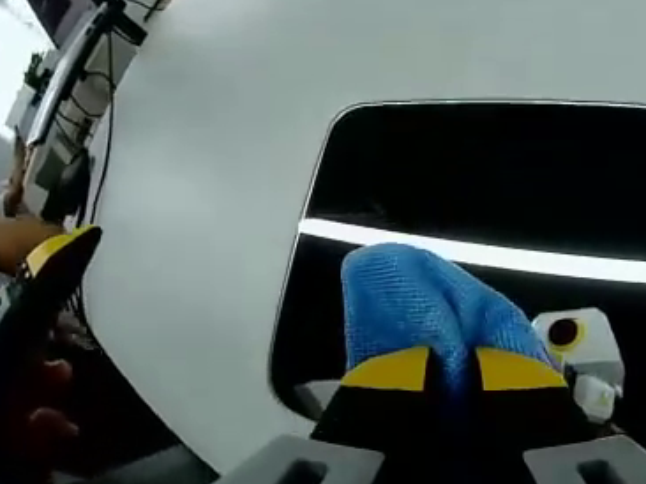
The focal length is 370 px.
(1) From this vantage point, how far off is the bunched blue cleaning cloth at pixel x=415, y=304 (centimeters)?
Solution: 10.9 centimetres
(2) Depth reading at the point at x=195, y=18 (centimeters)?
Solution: 42.0 centimetres
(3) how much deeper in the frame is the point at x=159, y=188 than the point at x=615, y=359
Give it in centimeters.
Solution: 21.5 centimetres
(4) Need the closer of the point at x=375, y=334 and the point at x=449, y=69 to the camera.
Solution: The point at x=375, y=334
